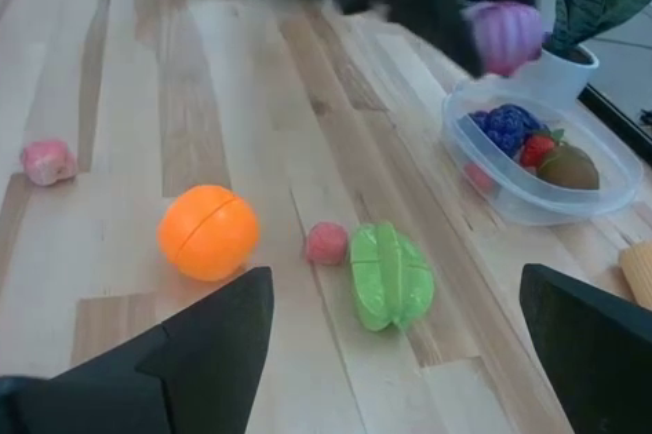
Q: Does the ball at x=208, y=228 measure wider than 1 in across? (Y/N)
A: Y
